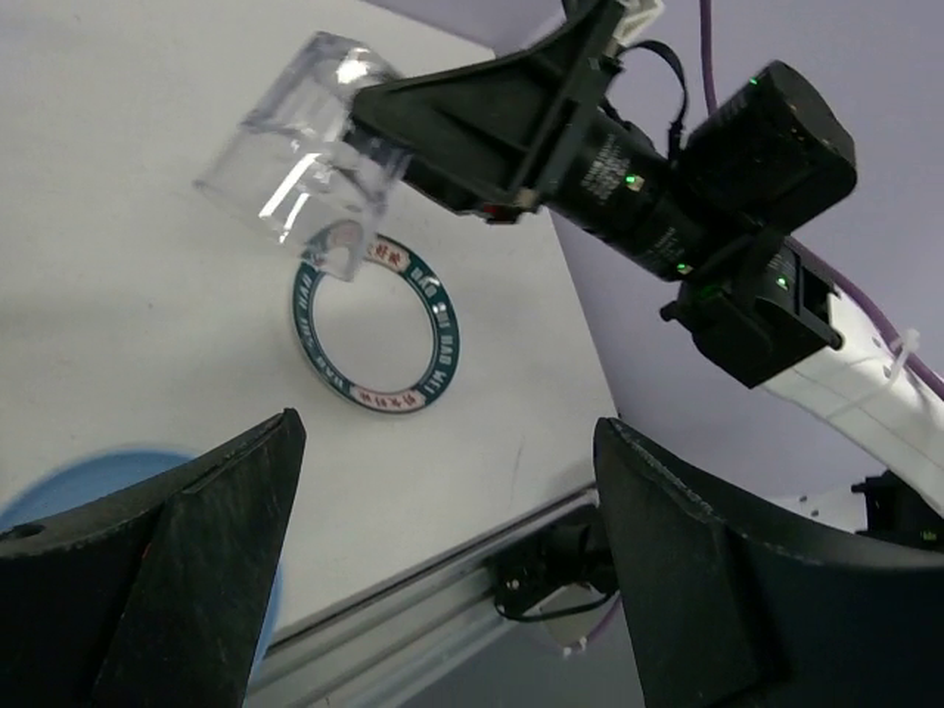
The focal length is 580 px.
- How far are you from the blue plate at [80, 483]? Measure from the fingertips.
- 36.4 centimeters.
